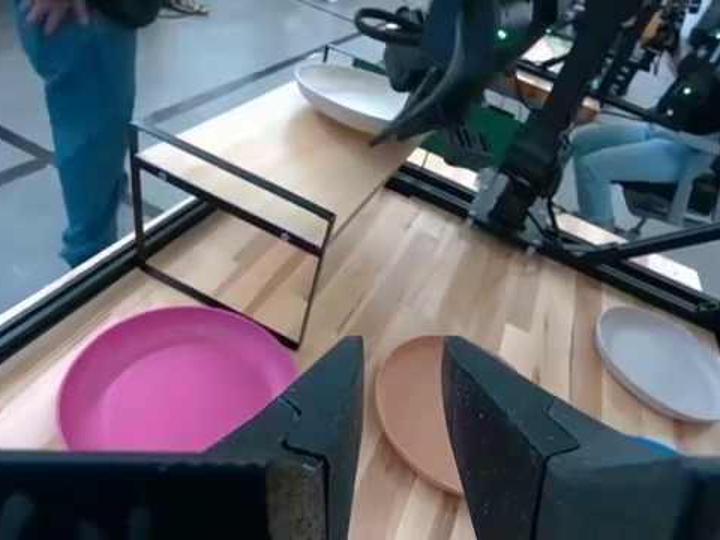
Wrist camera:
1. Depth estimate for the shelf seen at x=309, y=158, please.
20in
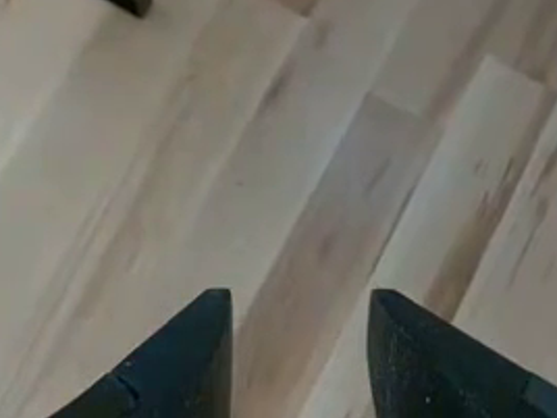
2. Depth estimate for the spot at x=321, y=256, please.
13in
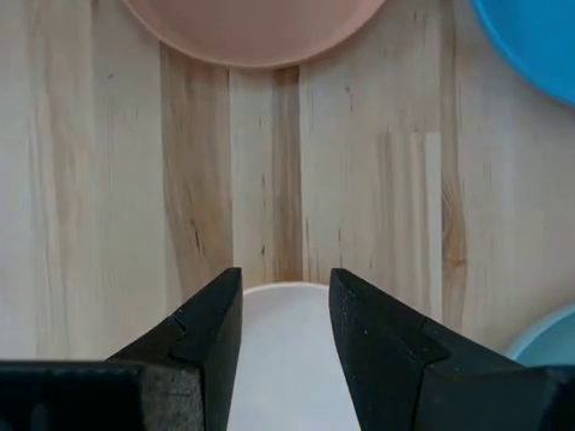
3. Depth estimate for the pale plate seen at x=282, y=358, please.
10in
